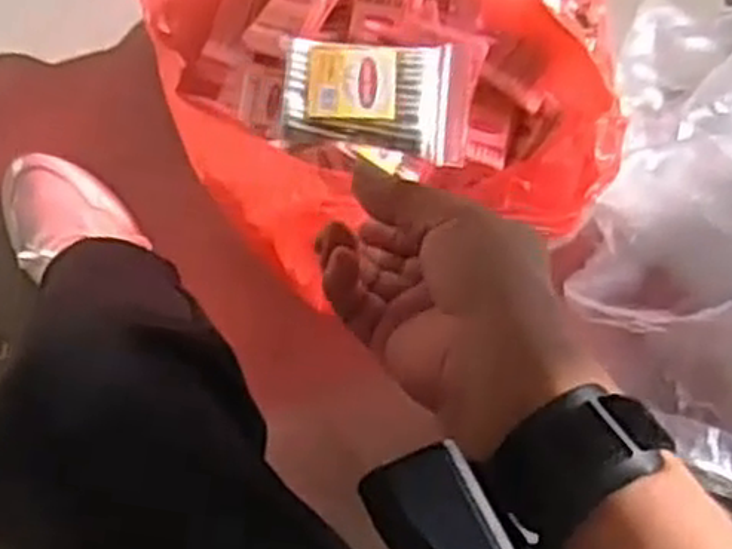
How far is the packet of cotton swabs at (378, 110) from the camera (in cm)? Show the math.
Opposite edges: (279, 101), (469, 106)
Physical size ≈ 9.6 cm
Size in the image = √((469 - 279)² + (106 - 101)²) = 190 px
Focal length ≈ 1040 px
Distance = focal length × physical size / size in the image = 1040 × 9.6 / 190 = 52.5 cm
